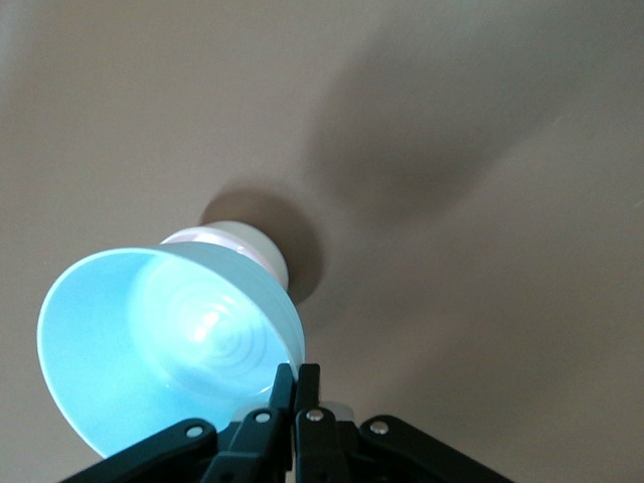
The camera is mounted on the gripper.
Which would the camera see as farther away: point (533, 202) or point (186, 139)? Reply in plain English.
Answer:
Point (186, 139), it's more distant.
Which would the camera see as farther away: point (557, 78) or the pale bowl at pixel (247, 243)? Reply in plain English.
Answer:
The pale bowl at pixel (247, 243), it's more distant.
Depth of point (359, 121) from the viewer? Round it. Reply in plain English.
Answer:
That's 28 centimetres.
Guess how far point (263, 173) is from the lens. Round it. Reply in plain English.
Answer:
That's 31 centimetres.
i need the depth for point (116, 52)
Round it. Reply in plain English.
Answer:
It's 30 centimetres away.
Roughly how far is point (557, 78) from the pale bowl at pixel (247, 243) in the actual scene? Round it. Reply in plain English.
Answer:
approx 24 centimetres
